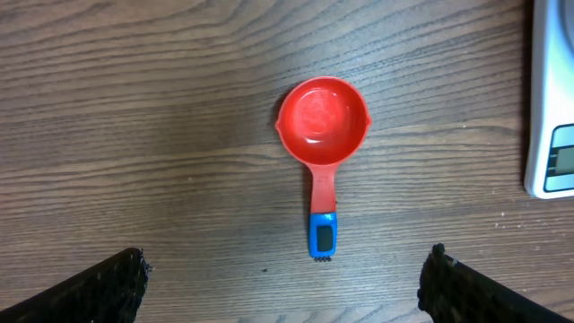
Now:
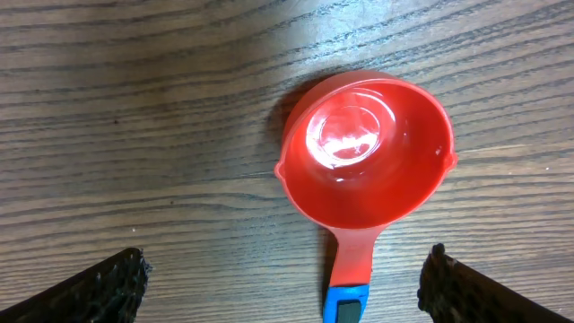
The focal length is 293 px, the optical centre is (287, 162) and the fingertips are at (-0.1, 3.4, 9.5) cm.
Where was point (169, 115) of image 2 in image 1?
[218, 106]
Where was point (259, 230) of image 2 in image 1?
[267, 180]
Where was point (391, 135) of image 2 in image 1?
[342, 115]
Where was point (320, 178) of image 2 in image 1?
[303, 138]
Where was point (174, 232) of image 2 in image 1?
[214, 181]
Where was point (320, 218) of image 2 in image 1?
[301, 157]
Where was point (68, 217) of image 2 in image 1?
[152, 169]
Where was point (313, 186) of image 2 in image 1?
[298, 140]
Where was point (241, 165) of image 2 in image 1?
[257, 136]
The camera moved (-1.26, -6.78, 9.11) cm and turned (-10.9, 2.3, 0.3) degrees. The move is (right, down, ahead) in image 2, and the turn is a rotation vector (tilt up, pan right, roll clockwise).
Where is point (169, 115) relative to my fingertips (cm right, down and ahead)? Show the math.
Same point in image 1: (218, 106)
Lens distortion: small
Without the rotation = (218, 106) rotated by (10.9, -2.3, -0.3) degrees = (201, 45)
Shift in y = 45 - 115 = -70 px
Pixels from centre = 45 - 162 = -117 px
Depth = (focal length × move down - pixels from centre × move ahead) / shift = (293 × (-6.78) - (-117) × 9.11) / (-70) = (-1986.54 - (-1065.87)) / (-70) = -920.67 / (-70) = 13.2 cm
Right of the camera = (x - centre x) × depth / focal length = (169 - 287) × 13.2 / 293 = -5.3 cm
Down from the camera = (y - centre y) × depth / focal length = (115 - 162) × 13.2 / 293 = -2.1 cm
Offset = (right, down, depth) - fingertips = (-5.3, -2.1, 13.2) - (-0.1, 3.4, 9.5) = (-5.2, -5.5, 3.7) cm
Would closing now pinch that exact spot? no
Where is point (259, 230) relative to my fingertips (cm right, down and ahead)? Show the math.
Same point in image 1: (267, 180)
Lens distortion: small
Without the rotation = (267, 180) rotated by (10.9, -2.3, -0.3) degrees = (255, 124)
Shift in y = 124 - 230 = -106 px
Pixels from centre = 124 - 162 = -38 px
Depth = (focal length × move down - pixels from centre × move ahead) / shift = (293 × (-6.78) - (-38) × 9.11) / (-106) = (-1986.54 - (-346.18)) / (-106) = -1640.36 / (-106) = 15.5 cm
Right of the camera = (x - centre x) × depth / focal length = (259 - 287) × 15.5 / 293 = -1.5 cm
Down from the camera = (y - centre y) × depth / focal length = (230 - 162) × 15.5 / 293 = 3.6 cm
Offset = (right, down, depth) - fingertips = (-1.5, 3.6, 15.5) - (-0.1, 3.4, 9.5) = (-1.4, 0.2, 6.0) cm
Would closing now pinch that exact spot? no
